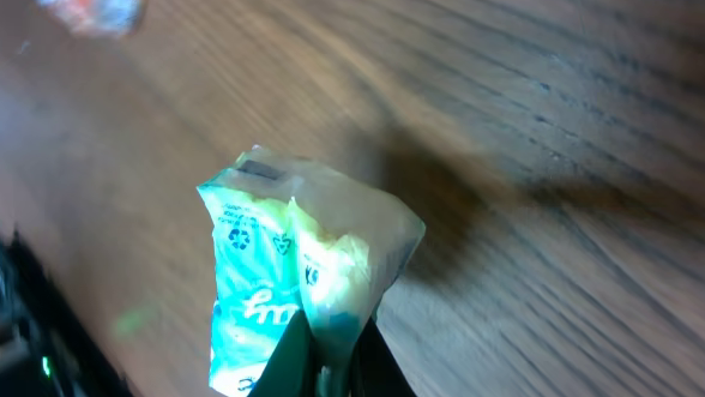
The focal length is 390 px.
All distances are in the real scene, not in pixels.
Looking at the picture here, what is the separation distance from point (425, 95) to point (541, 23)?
35mm

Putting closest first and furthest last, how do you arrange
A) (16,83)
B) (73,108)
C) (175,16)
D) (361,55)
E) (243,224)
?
(243,224), (361,55), (175,16), (73,108), (16,83)

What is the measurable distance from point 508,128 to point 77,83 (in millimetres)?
257

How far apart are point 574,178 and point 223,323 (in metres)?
0.102

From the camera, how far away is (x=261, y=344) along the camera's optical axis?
0.343ft

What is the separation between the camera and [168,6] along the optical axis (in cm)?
16.7

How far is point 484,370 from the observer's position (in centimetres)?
13.2

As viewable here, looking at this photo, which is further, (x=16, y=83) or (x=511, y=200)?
(x=16, y=83)

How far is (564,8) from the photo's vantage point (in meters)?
0.090

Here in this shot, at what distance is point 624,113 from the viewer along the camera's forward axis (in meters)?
0.090

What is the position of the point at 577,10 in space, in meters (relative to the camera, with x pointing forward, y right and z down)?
(0.089, 0.052, -0.043)

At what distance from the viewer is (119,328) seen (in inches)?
12.49

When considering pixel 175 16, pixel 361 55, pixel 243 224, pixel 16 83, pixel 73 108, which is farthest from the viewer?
pixel 16 83

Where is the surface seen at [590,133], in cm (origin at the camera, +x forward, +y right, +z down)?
(9.5, 5.8, -1.6)

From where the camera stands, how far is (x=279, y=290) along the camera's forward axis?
10.0 cm

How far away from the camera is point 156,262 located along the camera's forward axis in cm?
24.5

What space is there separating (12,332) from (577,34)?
1.573 feet

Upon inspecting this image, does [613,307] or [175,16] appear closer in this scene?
[613,307]

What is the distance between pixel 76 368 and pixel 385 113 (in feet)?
1.277

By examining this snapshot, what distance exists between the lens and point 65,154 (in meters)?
0.279

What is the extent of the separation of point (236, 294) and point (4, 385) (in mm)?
366

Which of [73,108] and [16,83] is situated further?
[16,83]

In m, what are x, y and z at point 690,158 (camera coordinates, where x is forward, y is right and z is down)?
(0.086, 0.074, -0.009)
